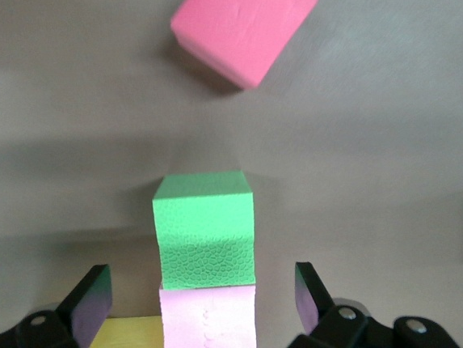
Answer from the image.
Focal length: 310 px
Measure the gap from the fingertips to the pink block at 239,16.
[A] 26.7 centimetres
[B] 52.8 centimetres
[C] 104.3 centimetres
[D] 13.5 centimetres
D
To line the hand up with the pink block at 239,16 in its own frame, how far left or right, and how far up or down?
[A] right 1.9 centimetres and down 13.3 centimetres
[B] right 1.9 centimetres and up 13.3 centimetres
B
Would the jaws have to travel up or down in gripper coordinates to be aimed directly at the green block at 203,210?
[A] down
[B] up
B
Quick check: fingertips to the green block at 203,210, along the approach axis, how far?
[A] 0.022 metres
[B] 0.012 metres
A
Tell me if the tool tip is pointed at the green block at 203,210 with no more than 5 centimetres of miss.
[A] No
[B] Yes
B
